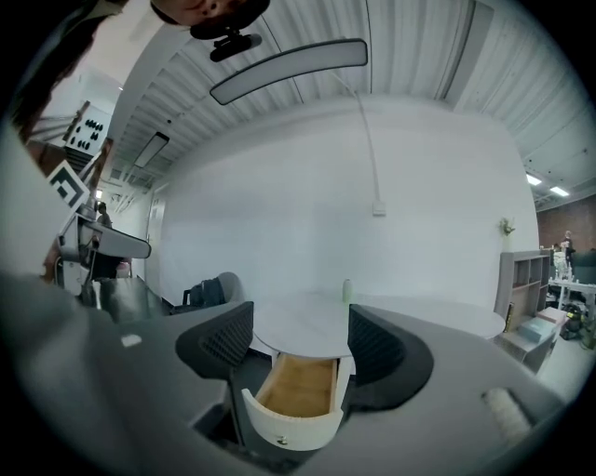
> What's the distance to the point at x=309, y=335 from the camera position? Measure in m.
0.418 m
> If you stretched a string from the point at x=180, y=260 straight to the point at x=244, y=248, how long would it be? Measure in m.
1.171 m
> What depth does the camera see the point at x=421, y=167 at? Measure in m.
0.785 m
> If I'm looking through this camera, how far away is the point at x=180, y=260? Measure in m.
1.491 m
